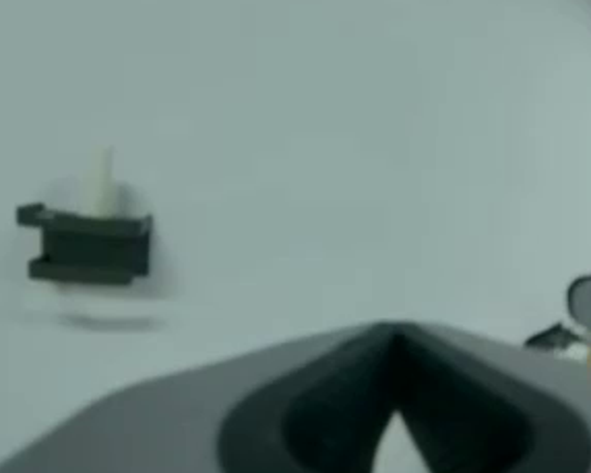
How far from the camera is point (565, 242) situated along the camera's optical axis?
0.855 meters

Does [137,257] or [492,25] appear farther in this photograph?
[492,25]

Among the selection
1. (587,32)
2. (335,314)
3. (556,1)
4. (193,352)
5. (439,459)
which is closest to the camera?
(439,459)

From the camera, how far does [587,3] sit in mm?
778

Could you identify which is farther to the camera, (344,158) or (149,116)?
(344,158)

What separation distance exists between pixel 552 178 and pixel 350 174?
76.9 centimetres

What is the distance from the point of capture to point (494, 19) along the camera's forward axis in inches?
24.14

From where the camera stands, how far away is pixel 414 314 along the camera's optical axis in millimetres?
663

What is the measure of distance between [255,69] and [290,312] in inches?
16.73

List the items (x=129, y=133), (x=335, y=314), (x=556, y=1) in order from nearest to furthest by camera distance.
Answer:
1. (x=129, y=133)
2. (x=335, y=314)
3. (x=556, y=1)

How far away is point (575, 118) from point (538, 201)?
0.448 meters

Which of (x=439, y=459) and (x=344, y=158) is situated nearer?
(x=439, y=459)

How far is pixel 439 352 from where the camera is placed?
83mm

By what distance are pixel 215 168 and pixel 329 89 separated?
0.244 m

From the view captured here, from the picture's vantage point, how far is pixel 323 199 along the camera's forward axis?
559 millimetres

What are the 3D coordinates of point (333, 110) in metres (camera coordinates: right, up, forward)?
(0.062, 0.228, 0.535)

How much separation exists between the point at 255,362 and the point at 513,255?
91.4 cm

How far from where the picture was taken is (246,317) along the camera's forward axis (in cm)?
55.3

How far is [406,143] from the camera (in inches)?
23.27

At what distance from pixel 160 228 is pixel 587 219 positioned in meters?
1.429

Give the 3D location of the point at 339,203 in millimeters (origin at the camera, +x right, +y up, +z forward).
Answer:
(80, 60, 569)

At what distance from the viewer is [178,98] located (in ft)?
1.516

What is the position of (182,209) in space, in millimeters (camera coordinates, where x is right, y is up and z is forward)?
(-175, 38, 496)
